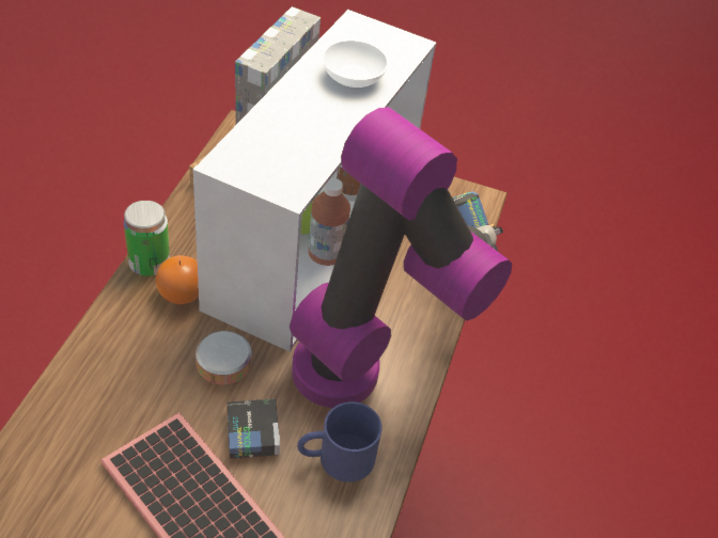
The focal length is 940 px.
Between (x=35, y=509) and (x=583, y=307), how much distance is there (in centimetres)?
194.6

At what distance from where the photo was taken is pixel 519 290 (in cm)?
290.1

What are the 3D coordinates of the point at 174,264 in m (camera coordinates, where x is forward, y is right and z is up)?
(1.534, -0.296, 0.008)

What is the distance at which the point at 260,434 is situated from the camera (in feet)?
4.557

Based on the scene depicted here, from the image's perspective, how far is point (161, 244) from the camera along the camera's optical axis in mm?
1563

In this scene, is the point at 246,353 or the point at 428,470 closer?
the point at 246,353

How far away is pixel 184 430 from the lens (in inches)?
54.93

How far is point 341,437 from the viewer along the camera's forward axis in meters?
1.427

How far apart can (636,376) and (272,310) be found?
1582mm

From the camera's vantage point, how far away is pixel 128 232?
153.5cm

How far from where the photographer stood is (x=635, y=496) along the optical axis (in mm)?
2451

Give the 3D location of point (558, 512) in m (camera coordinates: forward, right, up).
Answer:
(2.400, 0.511, -0.627)

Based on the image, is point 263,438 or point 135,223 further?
point 135,223

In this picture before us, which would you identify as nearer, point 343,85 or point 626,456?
point 343,85

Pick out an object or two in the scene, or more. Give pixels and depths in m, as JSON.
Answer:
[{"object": "mug", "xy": [349, 434], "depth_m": 1.430}, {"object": "bottle", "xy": [328, 223], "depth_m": 1.574}, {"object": "jar", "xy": [146, 237], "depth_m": 1.532}, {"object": "can", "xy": [223, 358], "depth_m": 1.466}]

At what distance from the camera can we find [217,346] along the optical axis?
1.480m

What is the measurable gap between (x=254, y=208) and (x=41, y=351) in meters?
1.475

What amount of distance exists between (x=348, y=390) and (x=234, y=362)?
7.14 inches
